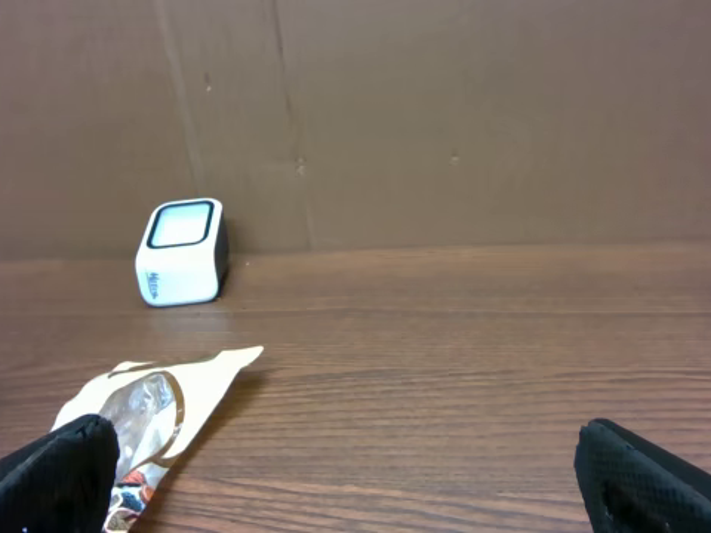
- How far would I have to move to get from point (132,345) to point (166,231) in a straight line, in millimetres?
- Looks like 143 millimetres.
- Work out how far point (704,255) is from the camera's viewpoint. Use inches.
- 21 inches, roughly.
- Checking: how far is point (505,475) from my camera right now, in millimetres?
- The camera is 299 millimetres from point (505,475).
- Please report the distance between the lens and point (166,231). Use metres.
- It's about 0.55 metres away.
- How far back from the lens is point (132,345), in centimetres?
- 48 centimetres.
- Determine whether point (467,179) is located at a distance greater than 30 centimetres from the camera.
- Yes.
